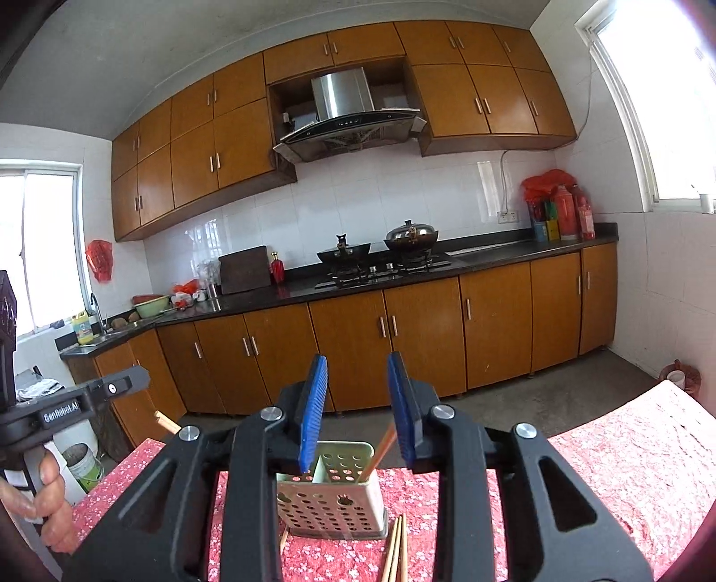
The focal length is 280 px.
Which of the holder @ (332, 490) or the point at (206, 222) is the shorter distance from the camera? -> Looks like the holder @ (332, 490).
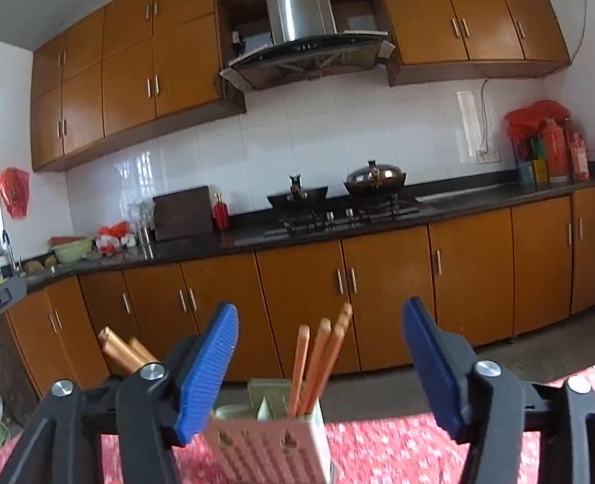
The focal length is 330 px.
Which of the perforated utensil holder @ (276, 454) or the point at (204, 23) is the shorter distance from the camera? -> Looks like the perforated utensil holder @ (276, 454).
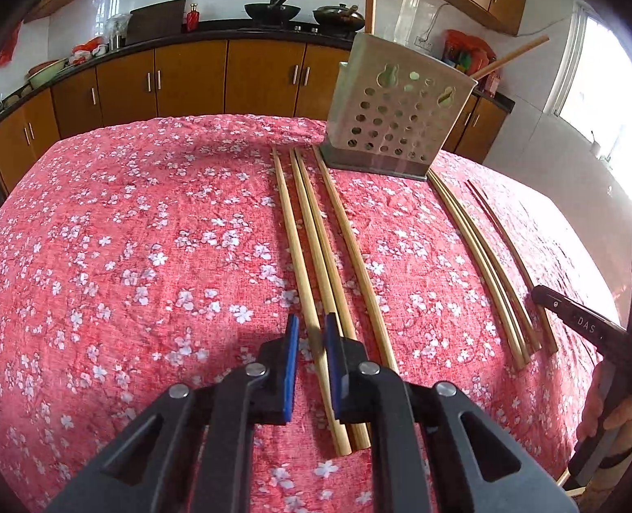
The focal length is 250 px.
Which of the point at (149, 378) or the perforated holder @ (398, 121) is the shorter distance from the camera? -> Looks like the point at (149, 378).
